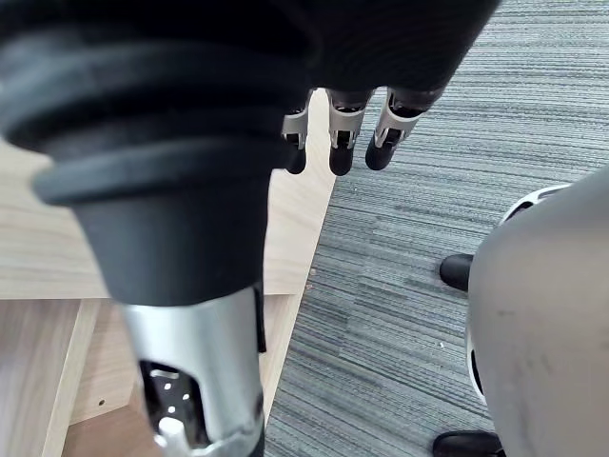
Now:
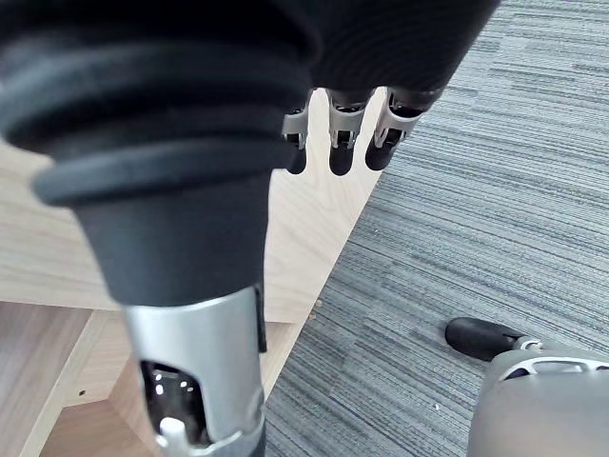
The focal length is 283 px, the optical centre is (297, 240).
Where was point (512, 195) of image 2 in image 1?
[481, 126]
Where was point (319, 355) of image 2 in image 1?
[322, 321]
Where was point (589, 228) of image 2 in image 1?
[561, 144]
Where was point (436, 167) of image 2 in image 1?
hidden
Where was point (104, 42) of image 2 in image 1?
on the gripper
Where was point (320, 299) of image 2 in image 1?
[313, 268]
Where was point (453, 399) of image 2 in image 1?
[456, 334]
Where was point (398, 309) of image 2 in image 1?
[389, 261]
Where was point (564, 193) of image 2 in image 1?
[532, 114]
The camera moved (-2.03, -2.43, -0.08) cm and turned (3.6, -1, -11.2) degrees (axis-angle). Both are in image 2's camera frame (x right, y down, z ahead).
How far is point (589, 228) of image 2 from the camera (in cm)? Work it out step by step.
Match in image 1: (561, 144)
Lens distortion: too large to triangulate
Estimated depth ≈ 49.5 cm
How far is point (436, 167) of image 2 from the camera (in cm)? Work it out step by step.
Match in image 1: hidden, so can't triangulate
Estimated depth ≈ 63.9 cm
